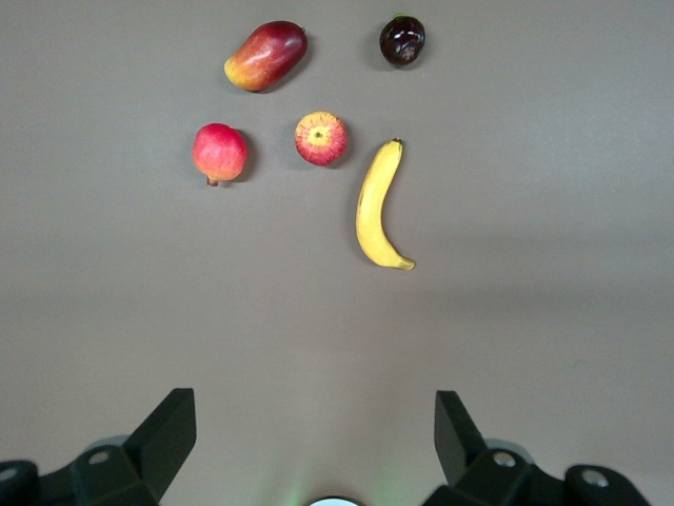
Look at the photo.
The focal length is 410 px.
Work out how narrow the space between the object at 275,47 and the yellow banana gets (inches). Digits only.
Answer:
6.4
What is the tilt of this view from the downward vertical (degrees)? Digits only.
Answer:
11
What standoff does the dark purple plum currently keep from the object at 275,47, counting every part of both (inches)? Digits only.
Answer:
3.9
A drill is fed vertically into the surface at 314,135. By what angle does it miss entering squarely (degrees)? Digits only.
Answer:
3
